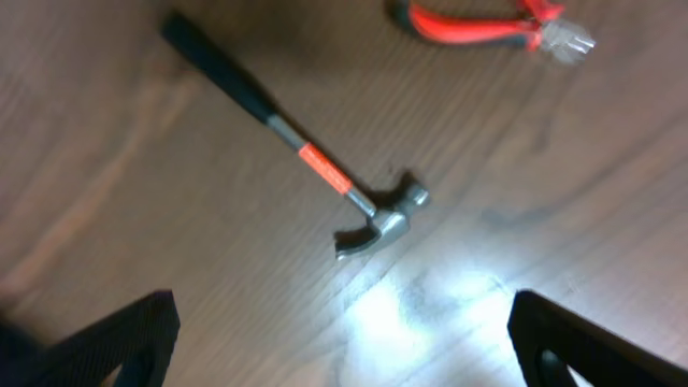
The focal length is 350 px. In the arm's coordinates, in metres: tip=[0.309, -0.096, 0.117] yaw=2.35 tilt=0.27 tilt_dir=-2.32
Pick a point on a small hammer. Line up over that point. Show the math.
Small hammer: at (385, 229)
Where the gripper would land: (344, 214)
Error right in the picture ≈ 0.026 m
Error up in the picture ≈ -0.008 m
Picture right, in the arm's axes = (cos(yaw), sin(yaw)) = (cos(2.35), sin(2.35)) = (-0.703, 0.711)
Picture up, in the arm's axes = (-sin(yaw), cos(yaw)) = (-0.711, -0.703)
Move = error right · picture right + error up · picture up = 0.026 · (-0.703, 0.711) + (-0.008) · (-0.711, -0.703) = (-0.013, 0.024) m
New position = tip + move = (0.309, -0.096) + (-0.013, 0.024) = (0.296, -0.072) m
Length of the move = √((-0.013)² + 0.024²) = 0.027 m
Lined up already (within 0.02 m)? 0.027 ≥ 0.02, so no
